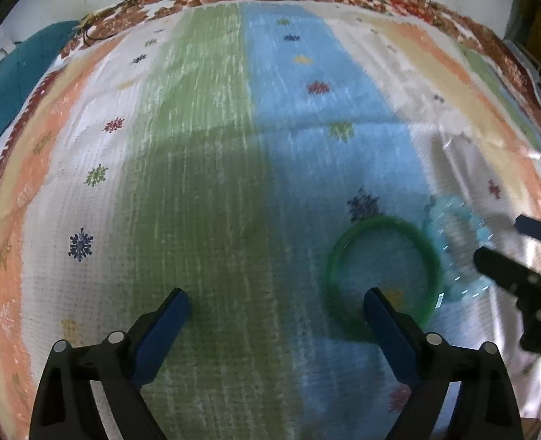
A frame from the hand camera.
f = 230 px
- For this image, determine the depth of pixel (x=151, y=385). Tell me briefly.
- About 8.3 cm from the camera.
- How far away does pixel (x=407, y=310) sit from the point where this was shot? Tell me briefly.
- Pixel (x=407, y=310) sits about 10.6 cm away.
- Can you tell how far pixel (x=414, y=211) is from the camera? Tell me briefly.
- It's about 12.7 cm away.
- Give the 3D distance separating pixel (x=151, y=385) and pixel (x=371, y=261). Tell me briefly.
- I get 13.8 cm.
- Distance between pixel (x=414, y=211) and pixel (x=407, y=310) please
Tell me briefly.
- 6.2 cm or so.
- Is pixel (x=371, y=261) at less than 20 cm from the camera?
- yes
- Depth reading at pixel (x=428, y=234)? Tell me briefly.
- 12.0 cm or so.
